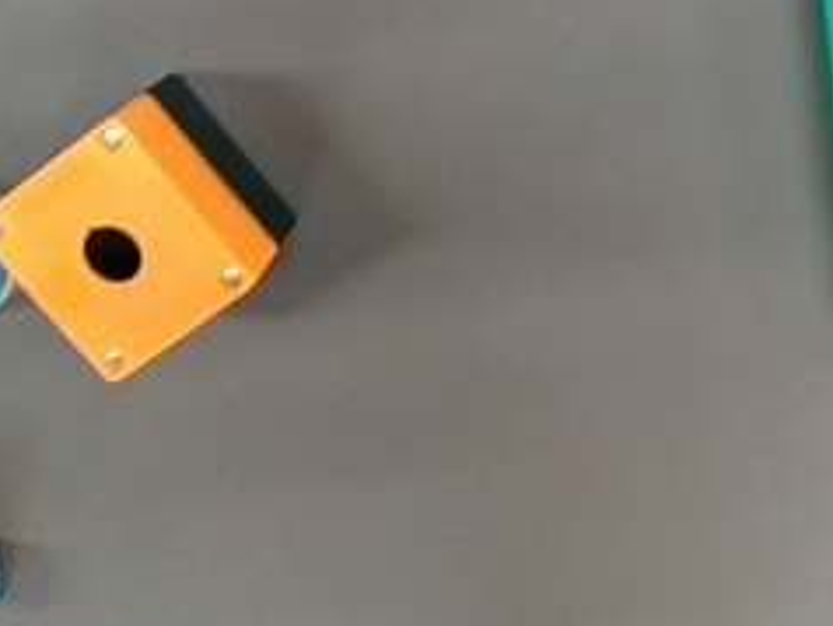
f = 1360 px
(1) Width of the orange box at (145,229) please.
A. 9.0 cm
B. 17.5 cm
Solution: A
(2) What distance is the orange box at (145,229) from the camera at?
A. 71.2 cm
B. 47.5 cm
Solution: B
